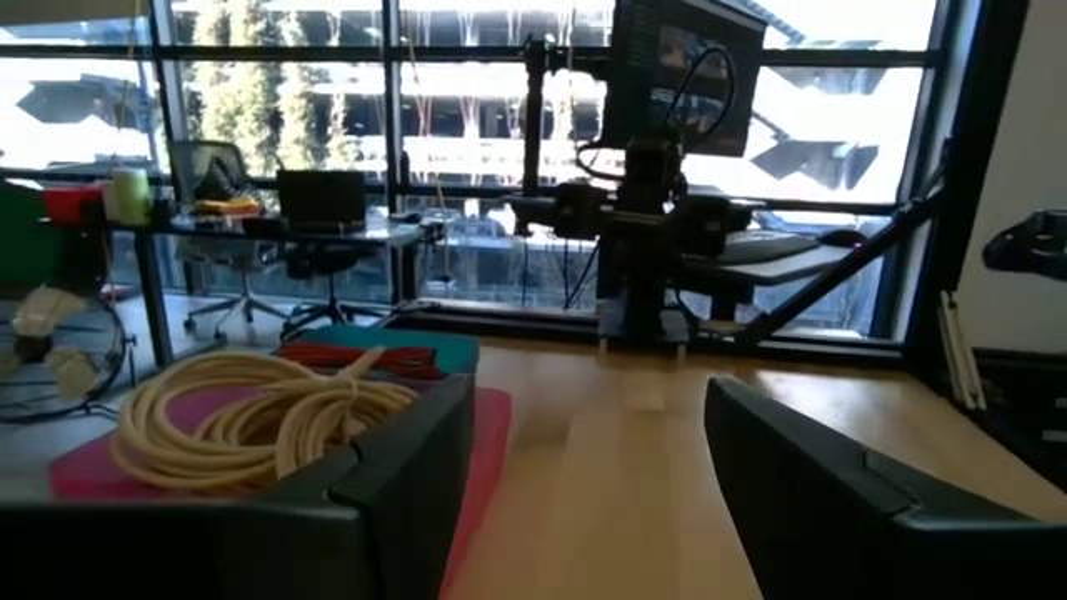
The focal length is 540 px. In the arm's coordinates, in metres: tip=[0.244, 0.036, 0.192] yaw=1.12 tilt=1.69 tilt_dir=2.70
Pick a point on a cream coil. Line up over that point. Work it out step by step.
Cream coil: pixel (250, 415)
Going straight down, the gripper lands: below the image
Offset right in the image ≈ -0.222 m
Offset up in the image ≈ 0.270 m
Image right, in the arm's axes = (cos(yaw), sin(yaw)) = (cos(1.12), sin(1.12)) = (0.436, 0.900)
Image up, in the arm's axes = (-sin(yaw), cos(yaw)) = (-0.900, 0.436)
Move = offset right * image right + offset up * image up = -0.222 * (0.436, 0.900) + 0.270 * (-0.900, 0.436) = (-0.340, -0.082) m
Target = tip + move = (0.244, 0.036) + (-0.340, -0.082) = (-0.096, -0.046) m
Distance to move = sqrt((-0.340)^2 + (-0.082)^2) = 0.350 m
Lined up before the move (within 0.02 m)? 0.350 >= 0.02, so no
